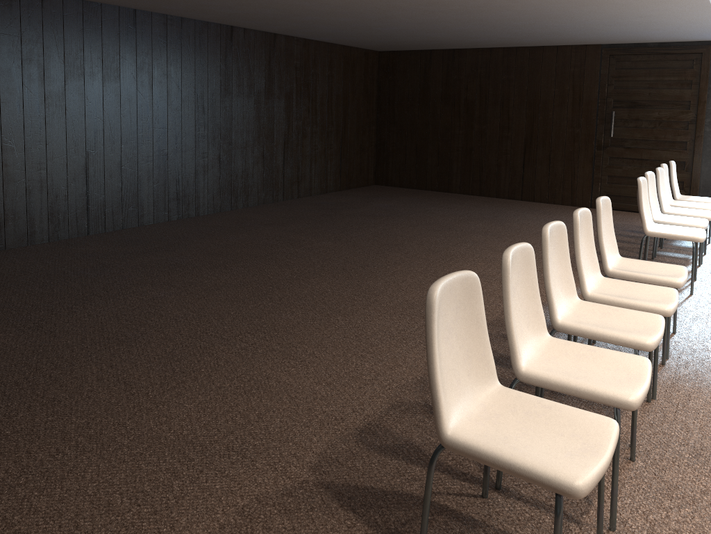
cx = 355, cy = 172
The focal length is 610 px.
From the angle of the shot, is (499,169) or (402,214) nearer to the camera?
(402,214)

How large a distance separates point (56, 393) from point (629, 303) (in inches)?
116

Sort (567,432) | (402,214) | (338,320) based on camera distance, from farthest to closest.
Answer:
(402,214) > (338,320) > (567,432)

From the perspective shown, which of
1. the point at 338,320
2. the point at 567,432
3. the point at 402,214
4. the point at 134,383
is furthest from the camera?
the point at 402,214

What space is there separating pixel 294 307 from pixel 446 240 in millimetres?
2758

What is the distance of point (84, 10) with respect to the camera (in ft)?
20.6

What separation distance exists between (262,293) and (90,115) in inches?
123

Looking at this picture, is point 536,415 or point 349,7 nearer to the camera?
point 536,415

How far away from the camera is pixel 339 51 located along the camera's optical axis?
10.1 metres

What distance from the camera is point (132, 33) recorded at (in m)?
6.78

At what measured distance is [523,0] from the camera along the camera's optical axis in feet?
18.4

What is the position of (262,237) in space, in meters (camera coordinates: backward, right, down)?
(-6.65, -1.02, 0.70)

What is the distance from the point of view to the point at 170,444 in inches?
102

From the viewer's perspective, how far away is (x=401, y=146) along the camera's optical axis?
11.0 metres

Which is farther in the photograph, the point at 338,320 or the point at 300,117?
the point at 300,117

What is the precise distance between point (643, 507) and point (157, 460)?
188cm

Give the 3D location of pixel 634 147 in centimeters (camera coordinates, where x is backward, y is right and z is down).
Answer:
(-890, 408, -37)

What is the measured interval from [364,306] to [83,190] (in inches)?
144

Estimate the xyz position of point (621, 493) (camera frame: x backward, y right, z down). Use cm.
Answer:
(-234, 102, 123)

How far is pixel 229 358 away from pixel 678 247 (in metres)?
5.38

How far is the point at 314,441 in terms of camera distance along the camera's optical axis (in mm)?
2638

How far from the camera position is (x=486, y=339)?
2.16m

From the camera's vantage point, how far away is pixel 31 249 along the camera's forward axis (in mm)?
5832
